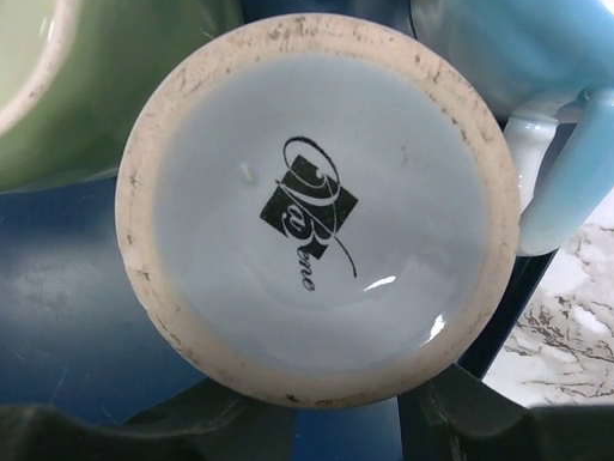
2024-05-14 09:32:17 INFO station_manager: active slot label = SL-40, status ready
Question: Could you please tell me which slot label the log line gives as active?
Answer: The active slot label is SL-40.

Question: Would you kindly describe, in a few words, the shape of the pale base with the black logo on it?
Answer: Round, like a circle

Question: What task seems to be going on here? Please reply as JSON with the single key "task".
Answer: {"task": "handling mugs on a dark blue tray"}

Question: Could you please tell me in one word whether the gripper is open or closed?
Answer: Open

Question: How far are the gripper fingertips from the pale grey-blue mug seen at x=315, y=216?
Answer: about 2.9 in

